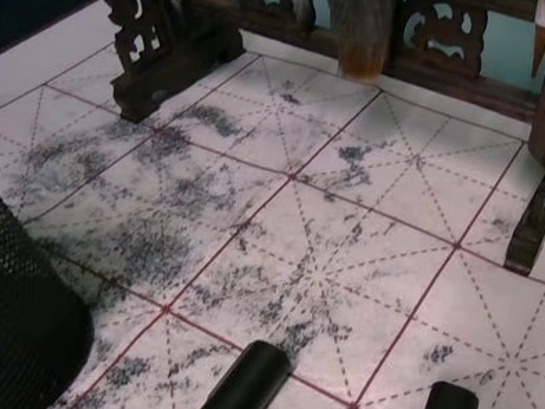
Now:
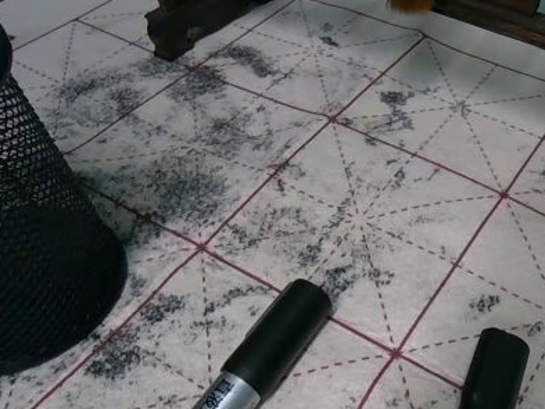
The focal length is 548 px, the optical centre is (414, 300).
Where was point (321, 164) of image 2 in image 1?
[281, 222]
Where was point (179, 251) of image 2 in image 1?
[144, 314]
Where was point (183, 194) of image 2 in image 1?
[148, 257]
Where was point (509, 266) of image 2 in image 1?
[462, 316]
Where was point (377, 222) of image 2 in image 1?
[336, 278]
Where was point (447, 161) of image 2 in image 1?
[402, 215]
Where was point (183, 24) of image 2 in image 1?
[148, 88]
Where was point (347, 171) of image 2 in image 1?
[306, 228]
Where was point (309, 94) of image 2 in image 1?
[271, 153]
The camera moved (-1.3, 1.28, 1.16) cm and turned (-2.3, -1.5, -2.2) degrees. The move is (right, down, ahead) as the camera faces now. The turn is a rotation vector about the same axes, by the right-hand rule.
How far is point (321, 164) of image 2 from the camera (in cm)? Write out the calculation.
Match in image 1: (281, 222)
Lens distortion: small
Without the rotation = (281, 222) rotated by (2.3, 1.5, 2.2) degrees = (299, 195)
Parallax in y = 195 - 164 = 31 px
Pixels from centre = 195 - 300 = -105 px
Depth = (focal length * move down - pixels from centre * move ahead) / parallax = (548 * 1.28 - (-105) * 1.16) / 31 = (701.44 - (-121.8)) / 31 = 823.24 / 31 = 26.6 cm
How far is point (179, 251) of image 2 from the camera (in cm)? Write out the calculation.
Match in image 1: (144, 314)
Lens distortion: small
Without the rotation = (144, 314) rotated by (2.3, 1.5, 2.2) degrees = (162, 282)
Parallax in y = 282 - 251 = 31 px
Pixels from centre = 282 - 300 = -18 px
Depth = (focal length * move down - pixels from centre * move ahead) / parallax = (548 * 1.28 - (-18) * 1.16) / 31 = (701.44 - (-20.88)) / 31 = 722.32 / 31 = 23.3 cm
